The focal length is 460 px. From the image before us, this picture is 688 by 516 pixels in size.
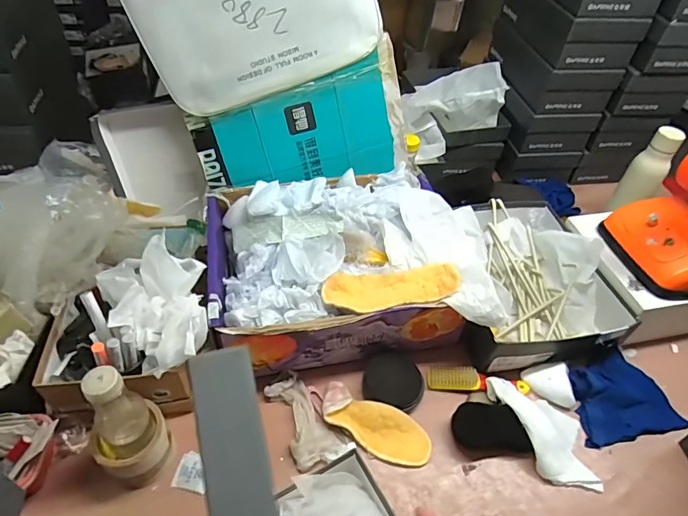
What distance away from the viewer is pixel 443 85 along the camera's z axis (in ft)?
3.30

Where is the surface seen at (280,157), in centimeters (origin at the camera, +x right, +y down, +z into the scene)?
(-11.2, -17.7, 81.2)

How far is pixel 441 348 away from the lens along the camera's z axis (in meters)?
0.77

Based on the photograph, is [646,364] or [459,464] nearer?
[459,464]

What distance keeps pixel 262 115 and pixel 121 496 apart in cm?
60.2

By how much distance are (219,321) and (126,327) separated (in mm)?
119

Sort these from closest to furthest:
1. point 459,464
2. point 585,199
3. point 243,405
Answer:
point 243,405
point 459,464
point 585,199

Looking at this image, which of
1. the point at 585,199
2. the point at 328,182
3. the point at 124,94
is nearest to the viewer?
the point at 328,182

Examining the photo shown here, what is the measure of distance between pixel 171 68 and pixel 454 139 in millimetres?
598

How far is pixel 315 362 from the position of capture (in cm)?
73.2

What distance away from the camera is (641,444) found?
26.98 inches

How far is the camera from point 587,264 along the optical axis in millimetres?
803

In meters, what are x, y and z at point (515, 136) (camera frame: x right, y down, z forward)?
(0.386, -0.274, 1.038)

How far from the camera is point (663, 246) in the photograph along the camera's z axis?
73.3 cm

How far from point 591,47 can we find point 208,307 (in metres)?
0.83

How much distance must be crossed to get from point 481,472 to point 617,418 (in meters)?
0.24

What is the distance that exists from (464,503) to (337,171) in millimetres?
564

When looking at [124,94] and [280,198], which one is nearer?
[280,198]

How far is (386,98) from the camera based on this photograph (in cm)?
80.5

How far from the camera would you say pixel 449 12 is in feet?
7.89

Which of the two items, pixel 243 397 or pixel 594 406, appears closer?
pixel 243 397

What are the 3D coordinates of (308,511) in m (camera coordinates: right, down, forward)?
(-0.035, 0.254, 0.462)

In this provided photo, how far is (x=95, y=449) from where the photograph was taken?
0.58 metres
